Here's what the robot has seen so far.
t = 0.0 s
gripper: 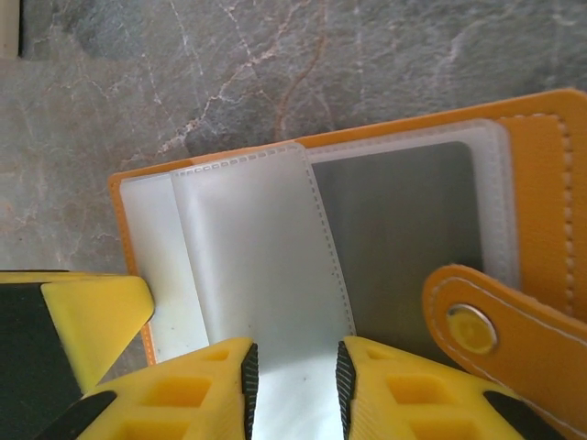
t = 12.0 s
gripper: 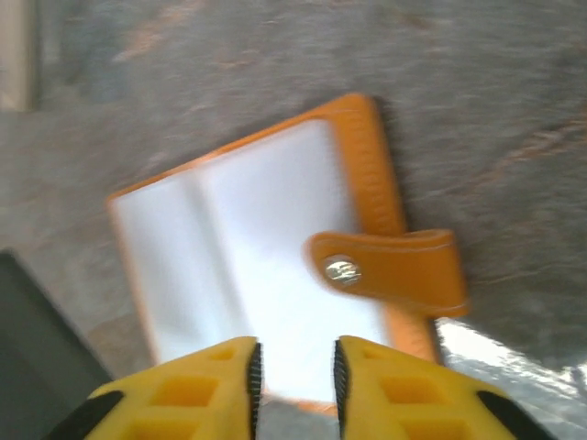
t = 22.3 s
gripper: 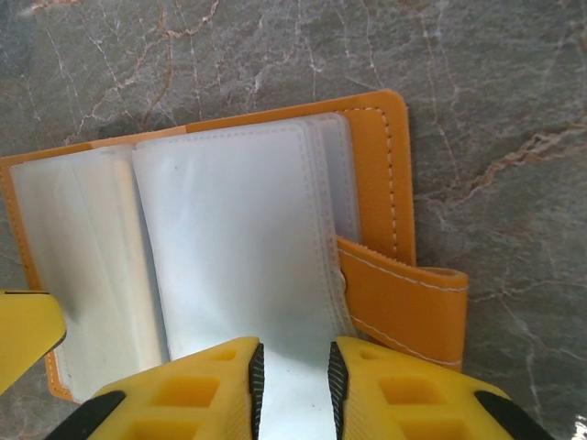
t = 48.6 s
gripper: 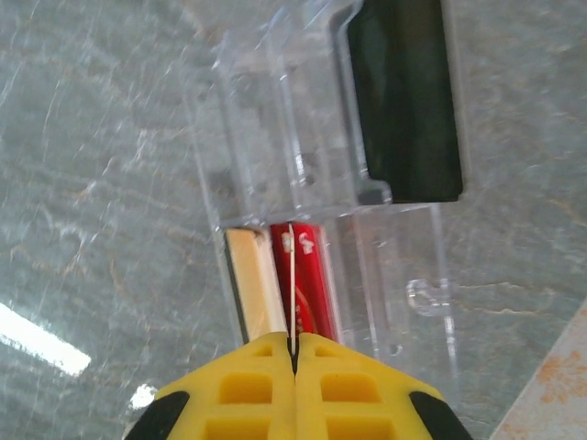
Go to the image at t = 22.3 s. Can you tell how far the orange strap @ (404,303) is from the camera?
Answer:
0.077 m
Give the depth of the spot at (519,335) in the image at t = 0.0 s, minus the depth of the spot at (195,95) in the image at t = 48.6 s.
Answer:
-0.166 m
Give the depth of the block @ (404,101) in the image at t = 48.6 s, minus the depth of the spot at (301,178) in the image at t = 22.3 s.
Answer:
0.062 m
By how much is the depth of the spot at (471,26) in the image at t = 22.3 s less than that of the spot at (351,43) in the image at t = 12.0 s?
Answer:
0.026 m
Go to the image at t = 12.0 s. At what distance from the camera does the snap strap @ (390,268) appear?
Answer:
0.090 m
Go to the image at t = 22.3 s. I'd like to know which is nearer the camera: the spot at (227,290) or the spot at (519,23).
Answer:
the spot at (519,23)
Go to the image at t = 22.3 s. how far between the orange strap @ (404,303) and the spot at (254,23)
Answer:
0.079 m
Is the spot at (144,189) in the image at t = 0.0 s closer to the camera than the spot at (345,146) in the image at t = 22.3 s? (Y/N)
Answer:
N
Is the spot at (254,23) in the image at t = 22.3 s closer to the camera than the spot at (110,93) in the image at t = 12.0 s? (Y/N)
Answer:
Y
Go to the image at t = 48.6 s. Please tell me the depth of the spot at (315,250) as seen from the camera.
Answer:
0.176 m
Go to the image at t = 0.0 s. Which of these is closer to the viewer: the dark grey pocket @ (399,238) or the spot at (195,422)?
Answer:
the spot at (195,422)
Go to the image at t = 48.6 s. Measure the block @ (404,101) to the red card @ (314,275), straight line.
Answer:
0.091 m
